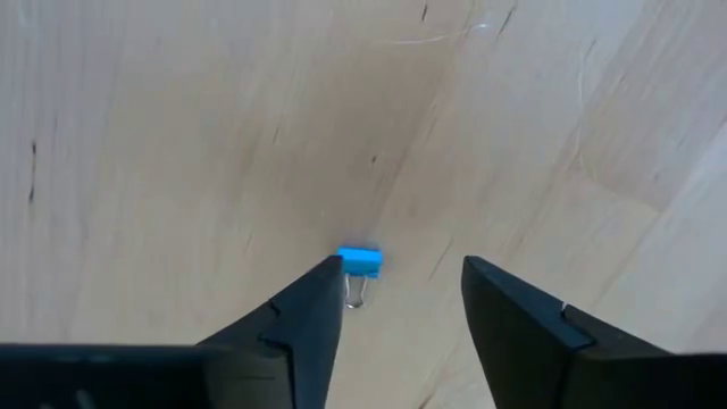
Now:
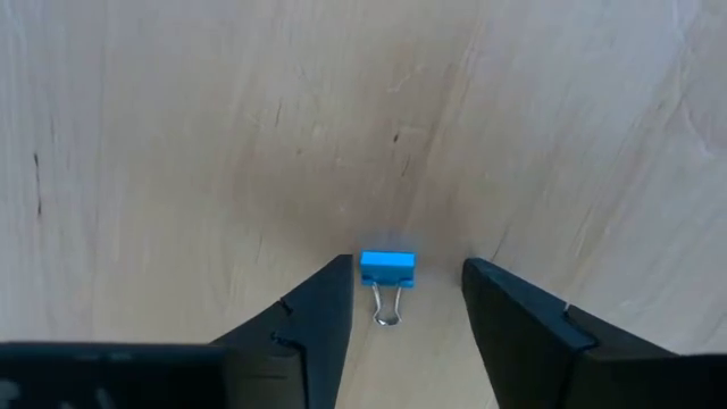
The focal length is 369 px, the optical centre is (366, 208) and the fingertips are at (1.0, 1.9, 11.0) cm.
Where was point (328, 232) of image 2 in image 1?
[311, 231]
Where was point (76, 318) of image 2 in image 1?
[55, 308]
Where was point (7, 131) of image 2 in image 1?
[6, 121]
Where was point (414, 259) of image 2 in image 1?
[380, 255]
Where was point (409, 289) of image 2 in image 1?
[375, 280]
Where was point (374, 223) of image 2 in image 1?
[350, 224]
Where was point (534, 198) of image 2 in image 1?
[474, 210]
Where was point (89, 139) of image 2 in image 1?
[89, 135]
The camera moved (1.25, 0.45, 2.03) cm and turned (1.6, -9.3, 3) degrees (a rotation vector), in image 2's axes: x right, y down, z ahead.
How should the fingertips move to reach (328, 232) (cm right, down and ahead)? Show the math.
Same point in image 1: (311, 231)
Lens distortion: small
Corrected for the turn = (311, 231) rotated by (-1.6, 9.3, -3) degrees = (373, 242)
Shift in x = 373 − 328 = 45 px
Pixels from centre = 373 − 366 = 7 px
Depth = (focal length × move right − pixels from centre × move ahead) / shift = (369 × 1.25 − 7 × 2.03) / 45 = (461.25 − 14.21) / 45 = 447.04 / 45 = 9.9 cm
Right of the camera = (x − centre x) × depth / focal length = (328 − 366) × 9.9 / 369 = -1.0 cm
Down from the camera = (y − centre y) × depth / focal length = (232 − 208) × 9.9 / 369 = 0.6 cm
From the fingertips = (right, down, depth) − fingertips = (-1.0, 0.6, 9.9) − (1.0, 1.9, 11.0) = (-2.0, -1.3, -1.1) cm
Between the fingers? maybe
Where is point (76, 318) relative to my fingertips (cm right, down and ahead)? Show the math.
Same point in image 1: (55, 308)
Lens distortion: small
Corrected for the turn = (55, 308) rotated by (-1.6, 9.3, -3) degrees = (149, 321)
Shift in x = 149 − 76 = 73 px
Pixels from centre = 149 − 366 = -217 px
Depth = (focal length × move right − pixels from centre × move ahead) / shift = (369 × 1.25 − (-217) × 2.03) / 73 = (461.25 − (-440.51)) / 73 = 901.76 / 73 = 12.4 cm
Right of the camera ≈ -9.9 cm
Down from the camera ≈ 3.8 cm
From the fingertips = (right, down, depth) − fingertips = (-9.9, 3.8, 12.4) − (1.0, 1.9, 11.0) = (-10.9, 1.9, 1.4) cm
Between the fingers? no
